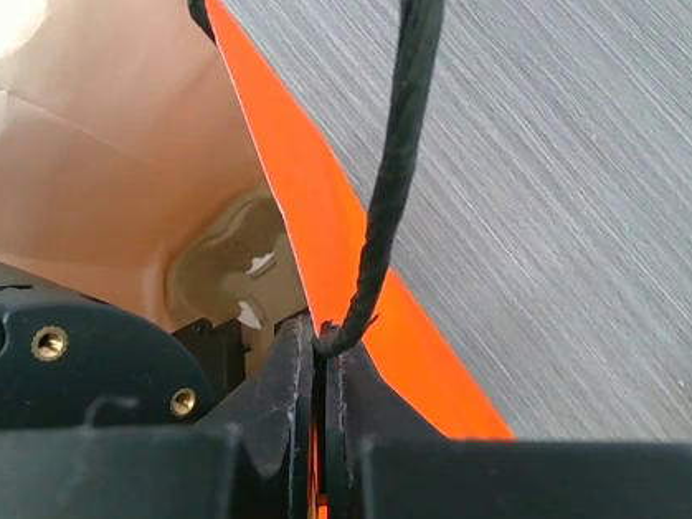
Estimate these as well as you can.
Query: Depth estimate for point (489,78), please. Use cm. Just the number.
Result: 46.7
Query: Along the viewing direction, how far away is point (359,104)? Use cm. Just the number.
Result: 45.8
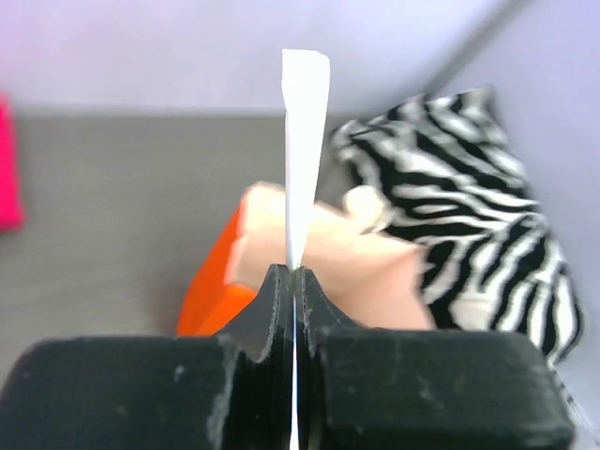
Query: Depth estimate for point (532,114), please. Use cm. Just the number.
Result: 79.0
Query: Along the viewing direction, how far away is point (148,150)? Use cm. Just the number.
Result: 63.1
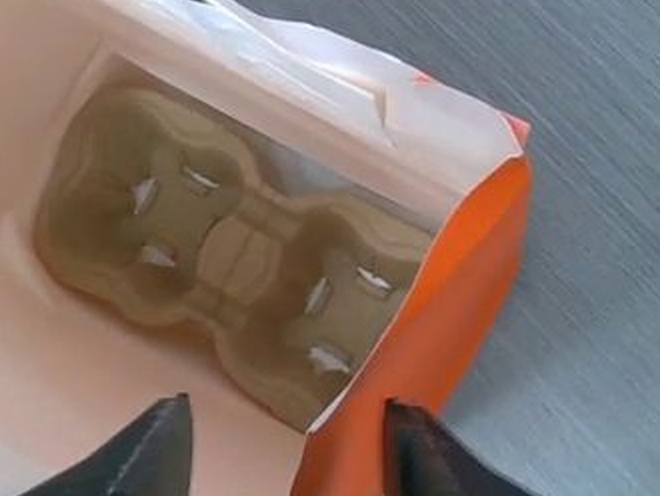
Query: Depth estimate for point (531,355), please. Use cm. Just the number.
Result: 37.5
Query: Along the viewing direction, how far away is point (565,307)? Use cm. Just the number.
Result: 37.3
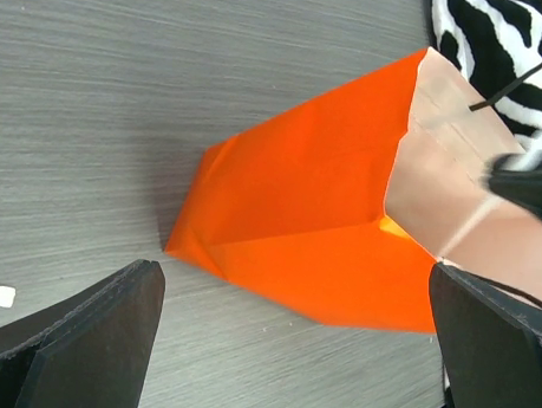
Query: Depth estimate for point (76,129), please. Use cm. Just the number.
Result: 40.0
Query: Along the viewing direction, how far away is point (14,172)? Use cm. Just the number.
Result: 37.0
